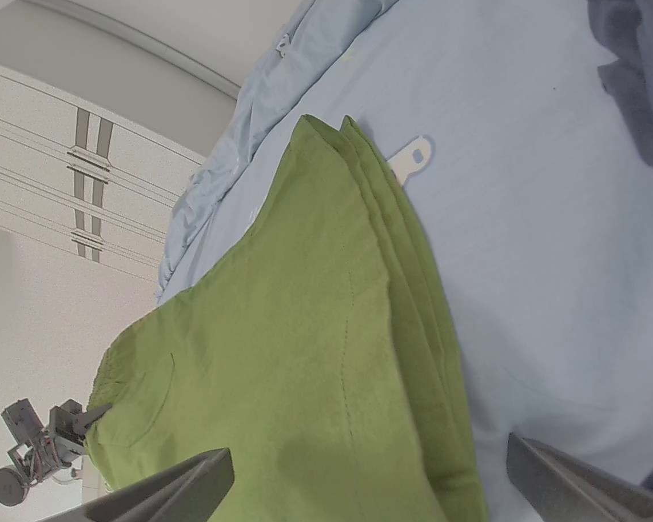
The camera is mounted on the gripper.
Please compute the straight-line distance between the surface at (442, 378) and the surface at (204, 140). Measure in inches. about 58.5 in
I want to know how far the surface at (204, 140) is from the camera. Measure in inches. about 51.4 in
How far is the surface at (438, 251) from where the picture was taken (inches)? about 4.4 in
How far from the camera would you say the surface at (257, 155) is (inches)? about 20.5 in
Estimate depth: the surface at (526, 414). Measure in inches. about 2.4 in
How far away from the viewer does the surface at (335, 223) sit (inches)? about 6.4 in
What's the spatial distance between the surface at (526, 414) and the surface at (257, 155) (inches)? about 21.4 in
